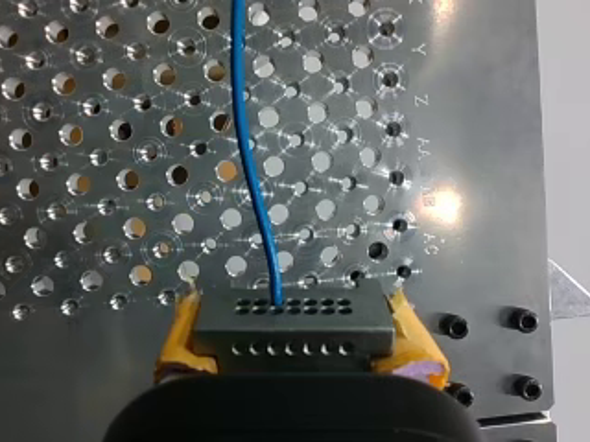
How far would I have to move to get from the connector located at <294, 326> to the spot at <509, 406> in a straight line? 171 millimeters
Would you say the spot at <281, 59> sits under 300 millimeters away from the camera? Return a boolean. true
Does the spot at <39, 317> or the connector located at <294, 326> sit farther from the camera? the spot at <39, 317>
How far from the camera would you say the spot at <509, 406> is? 242 millimeters
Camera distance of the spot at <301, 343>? 111 millimeters
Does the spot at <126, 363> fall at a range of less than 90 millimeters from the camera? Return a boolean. false
